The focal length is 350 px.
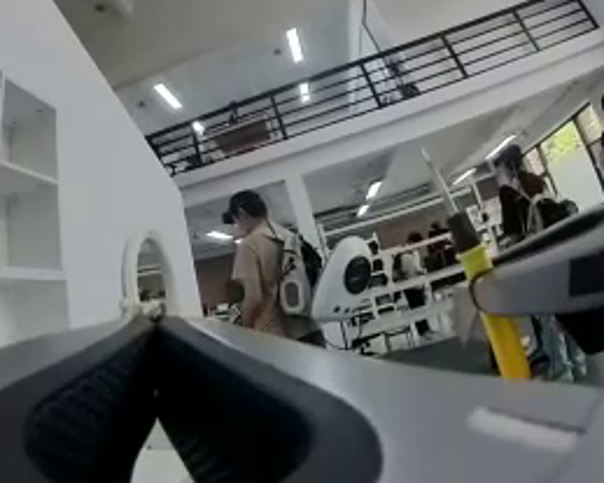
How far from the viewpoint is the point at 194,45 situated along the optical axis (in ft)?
16.439

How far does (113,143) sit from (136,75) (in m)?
4.149

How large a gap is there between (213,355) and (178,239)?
2.704 metres

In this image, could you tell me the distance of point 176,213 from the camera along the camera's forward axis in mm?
2748

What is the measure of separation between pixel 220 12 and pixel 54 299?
5.734 meters

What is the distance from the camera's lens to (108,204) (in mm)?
1671

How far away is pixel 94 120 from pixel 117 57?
457.4cm

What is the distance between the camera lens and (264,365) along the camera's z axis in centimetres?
9.0

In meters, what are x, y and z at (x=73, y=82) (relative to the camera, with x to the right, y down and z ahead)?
(-1.199, -0.841, 1.487)

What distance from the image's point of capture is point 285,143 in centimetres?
465.5

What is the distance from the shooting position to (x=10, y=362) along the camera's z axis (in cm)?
6.4

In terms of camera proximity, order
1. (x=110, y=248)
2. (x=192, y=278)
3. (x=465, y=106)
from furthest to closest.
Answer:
(x=465, y=106) > (x=192, y=278) > (x=110, y=248)

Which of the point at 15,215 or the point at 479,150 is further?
the point at 479,150

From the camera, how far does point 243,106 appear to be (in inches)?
195.20

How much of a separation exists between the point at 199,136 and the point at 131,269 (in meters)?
3.719

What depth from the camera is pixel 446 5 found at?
5.031 meters

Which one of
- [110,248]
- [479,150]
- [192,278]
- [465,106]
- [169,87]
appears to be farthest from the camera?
[479,150]

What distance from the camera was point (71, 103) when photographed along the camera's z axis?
4.691 ft

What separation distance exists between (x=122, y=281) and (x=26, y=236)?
31.13 inches

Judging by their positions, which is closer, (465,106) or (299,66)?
(465,106)

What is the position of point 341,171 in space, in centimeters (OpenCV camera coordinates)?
(59.2, -97.9, 524.0)

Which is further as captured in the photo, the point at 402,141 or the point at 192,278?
the point at 402,141

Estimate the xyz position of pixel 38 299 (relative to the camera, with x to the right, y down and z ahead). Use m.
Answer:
(-0.785, 0.231, 0.911)
